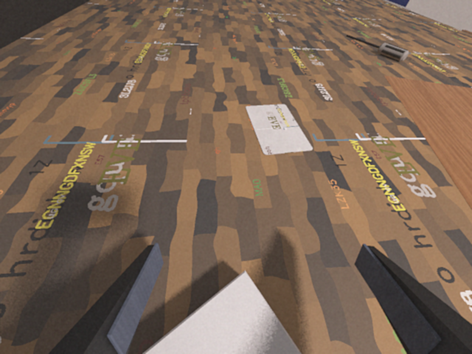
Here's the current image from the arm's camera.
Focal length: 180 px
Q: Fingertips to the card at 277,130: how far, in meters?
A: 0.152
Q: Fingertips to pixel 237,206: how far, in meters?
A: 0.058
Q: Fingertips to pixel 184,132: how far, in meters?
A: 0.152
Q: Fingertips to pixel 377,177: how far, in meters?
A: 0.153
